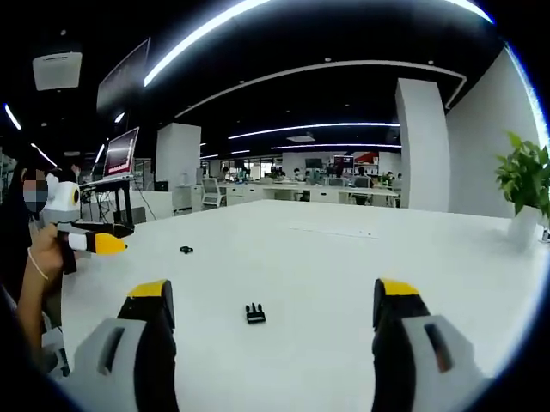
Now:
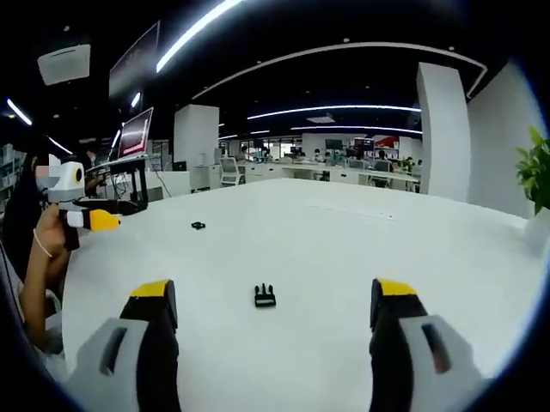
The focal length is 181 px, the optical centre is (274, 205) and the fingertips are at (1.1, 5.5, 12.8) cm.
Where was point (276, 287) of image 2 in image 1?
[265, 306]
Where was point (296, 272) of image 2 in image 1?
[281, 292]
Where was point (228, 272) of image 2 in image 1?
[219, 294]
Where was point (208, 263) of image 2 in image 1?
[200, 286]
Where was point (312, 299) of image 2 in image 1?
[297, 315]
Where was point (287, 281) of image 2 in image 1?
[275, 299]
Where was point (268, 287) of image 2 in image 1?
[257, 305]
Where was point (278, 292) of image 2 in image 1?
[268, 310]
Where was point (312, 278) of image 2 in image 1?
[296, 297]
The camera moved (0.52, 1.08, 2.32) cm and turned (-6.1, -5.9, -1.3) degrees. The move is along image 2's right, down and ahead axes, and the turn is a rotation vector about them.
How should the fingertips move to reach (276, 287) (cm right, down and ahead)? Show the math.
Match in image 1: (265, 306)
Lens distortion: too large to triangulate
Estimated depth ≈ 18.5 cm
Right of the camera ≈ 0.3 cm
Down from the camera ≈ 9.1 cm
From the fingertips = (right, down, depth) − fingertips = (0.3, 9.1, 18.5) − (1.1, 5.5, 12.8) = (-0.8, 3.6, 5.7) cm
Between the fingers? no
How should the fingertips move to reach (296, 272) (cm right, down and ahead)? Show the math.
Match in image 1: (281, 292)
Lens distortion: small
Without the rotation = (281, 292) rotated by (6.1, 5.9, 1.3) degrees = (297, 270)
Shift in y = 270 − 272 = -2 px, too small to triangulate
Estimated depth ≈ 21.3 cm
Right of the camera ≈ 2.7 cm
Down from the camera ≈ 8.4 cm
From the fingertips = (right, down, depth) − fingertips = (2.7, 8.4, 21.3) − (1.1, 5.5, 12.8) = (1.6, 2.9, 8.5) cm
Between the fingers? no
